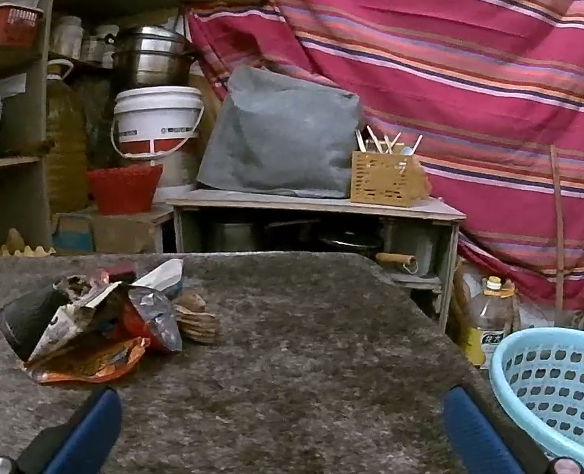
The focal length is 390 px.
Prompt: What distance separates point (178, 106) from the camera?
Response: 115.2 centimetres

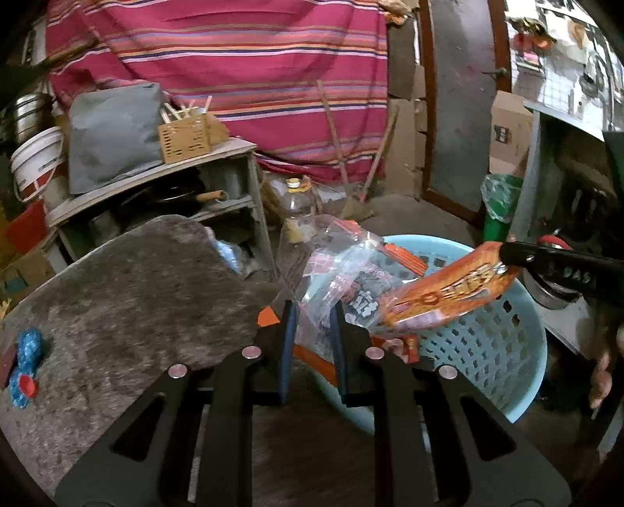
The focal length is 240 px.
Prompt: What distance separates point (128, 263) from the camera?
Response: 28.9 centimetres

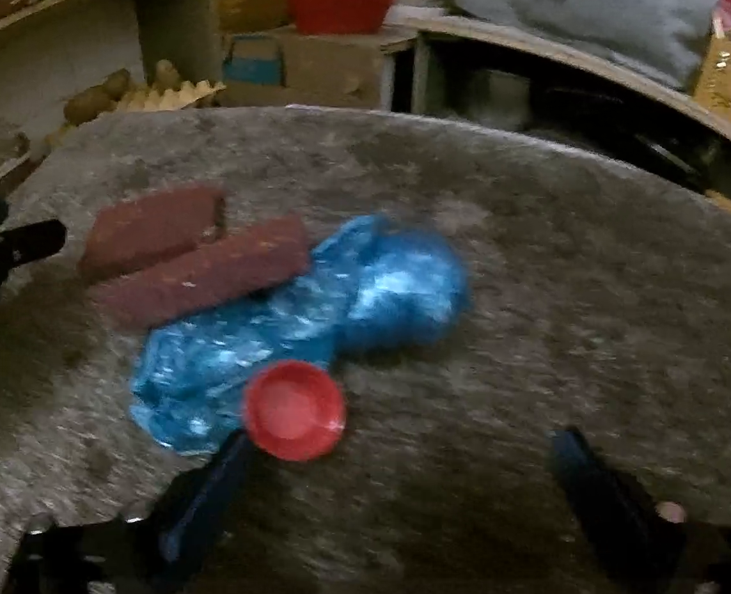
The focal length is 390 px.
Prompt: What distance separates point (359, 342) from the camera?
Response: 13.2 centimetres

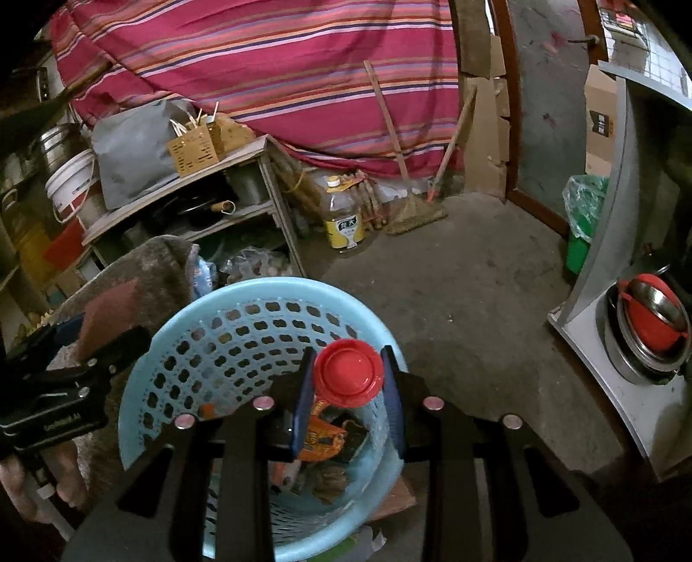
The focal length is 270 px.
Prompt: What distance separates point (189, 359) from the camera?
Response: 24.9 centimetres

